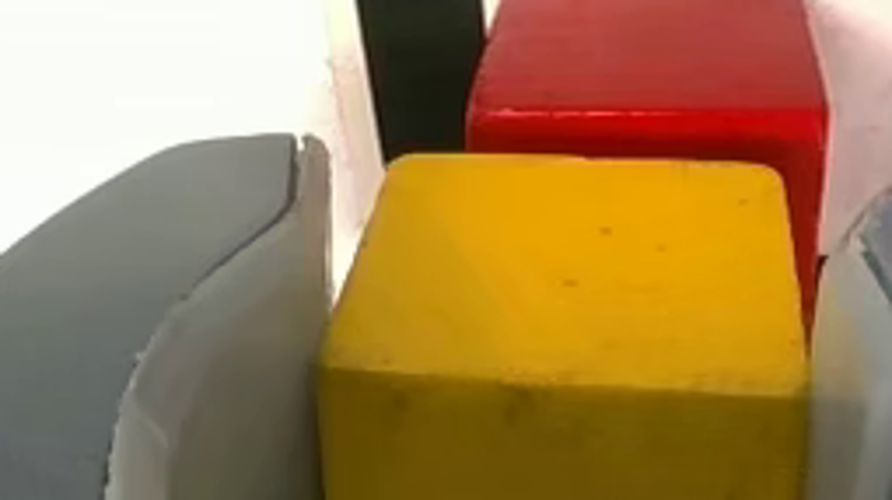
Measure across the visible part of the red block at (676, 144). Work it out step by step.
True size ≈ 4.0 cm
Edges: (466, 127), (825, 157)
Size in pixels = √((825 - 466)² + (157 - 127)²) = 360 px
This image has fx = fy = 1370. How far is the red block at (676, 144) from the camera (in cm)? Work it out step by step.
Distance = focal length · true size / size in pixels = 1370 · 4.0 / 360 = 15.2 cm
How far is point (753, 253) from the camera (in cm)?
12.3
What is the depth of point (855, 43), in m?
0.185
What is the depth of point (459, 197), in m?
0.135
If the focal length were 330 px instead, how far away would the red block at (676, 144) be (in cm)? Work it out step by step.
Distance = focal length · true size / size in pixels = 330 · 4.0 / 360 = 3.7 cm
